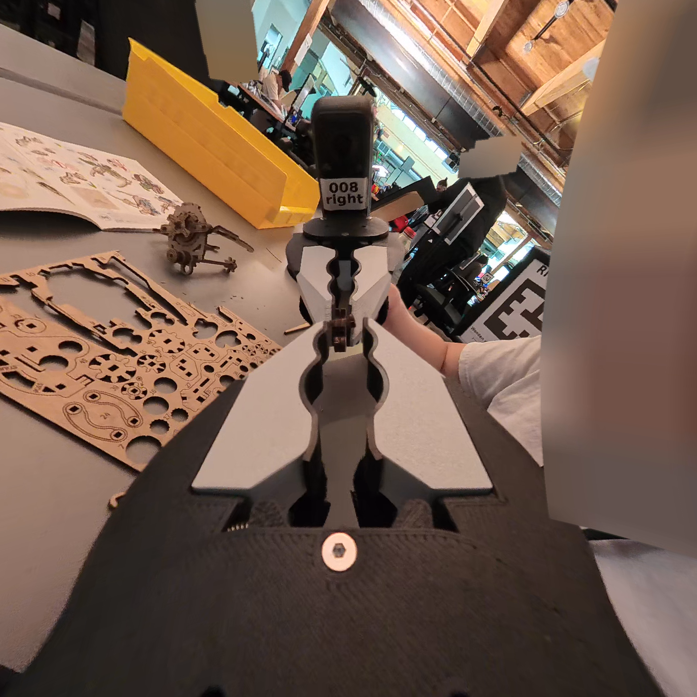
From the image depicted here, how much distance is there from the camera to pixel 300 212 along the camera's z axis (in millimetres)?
568

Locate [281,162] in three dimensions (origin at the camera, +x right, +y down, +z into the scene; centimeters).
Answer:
(-14.1, -39.6, 62.1)

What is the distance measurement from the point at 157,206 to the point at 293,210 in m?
0.242

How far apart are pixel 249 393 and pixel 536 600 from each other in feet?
0.256

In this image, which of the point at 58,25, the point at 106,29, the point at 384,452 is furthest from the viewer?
the point at 58,25

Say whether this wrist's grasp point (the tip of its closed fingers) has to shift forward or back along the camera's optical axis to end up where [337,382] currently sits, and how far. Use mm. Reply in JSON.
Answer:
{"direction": "forward", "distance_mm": 170}

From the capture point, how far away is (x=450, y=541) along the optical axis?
5.2 cm

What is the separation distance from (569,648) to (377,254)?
0.679ft

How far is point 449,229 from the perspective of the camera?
1857mm

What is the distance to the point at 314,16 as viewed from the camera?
4502 mm

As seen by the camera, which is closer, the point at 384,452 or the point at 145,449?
the point at 384,452

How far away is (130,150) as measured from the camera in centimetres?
40.2

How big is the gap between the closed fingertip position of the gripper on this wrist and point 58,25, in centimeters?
260.9

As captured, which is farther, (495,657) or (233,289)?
(233,289)

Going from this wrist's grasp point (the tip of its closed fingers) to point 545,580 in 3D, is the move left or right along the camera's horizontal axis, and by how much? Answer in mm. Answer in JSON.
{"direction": "right", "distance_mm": 34}

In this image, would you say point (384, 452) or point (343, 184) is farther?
point (343, 184)

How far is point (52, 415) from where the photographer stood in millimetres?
139

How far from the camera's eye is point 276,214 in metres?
0.477

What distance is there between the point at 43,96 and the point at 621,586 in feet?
2.454

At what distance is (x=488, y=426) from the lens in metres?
0.078

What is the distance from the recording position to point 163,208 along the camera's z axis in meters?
0.347

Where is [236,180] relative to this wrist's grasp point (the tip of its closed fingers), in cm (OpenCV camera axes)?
(-17.9, -25.4, 31.4)

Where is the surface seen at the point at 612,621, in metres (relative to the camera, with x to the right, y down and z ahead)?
(0.041, 0.043, 0.045)

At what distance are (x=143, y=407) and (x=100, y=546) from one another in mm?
139

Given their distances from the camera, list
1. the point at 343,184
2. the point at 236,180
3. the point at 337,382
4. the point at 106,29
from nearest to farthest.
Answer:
the point at 343,184 → the point at 337,382 → the point at 236,180 → the point at 106,29

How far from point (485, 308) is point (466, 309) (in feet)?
7.080

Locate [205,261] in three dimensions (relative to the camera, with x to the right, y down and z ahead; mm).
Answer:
(-146, -89, 299)
